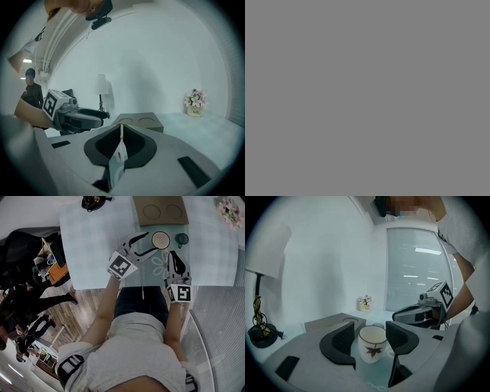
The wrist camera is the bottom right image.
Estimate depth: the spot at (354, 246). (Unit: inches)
19.8 in
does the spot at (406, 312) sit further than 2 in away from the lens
yes
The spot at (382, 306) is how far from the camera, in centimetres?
76.8 cm
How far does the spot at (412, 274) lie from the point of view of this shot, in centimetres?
65.2 cm
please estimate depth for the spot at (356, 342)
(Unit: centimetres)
18.2 cm
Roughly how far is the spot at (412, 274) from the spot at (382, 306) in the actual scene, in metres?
0.608 m
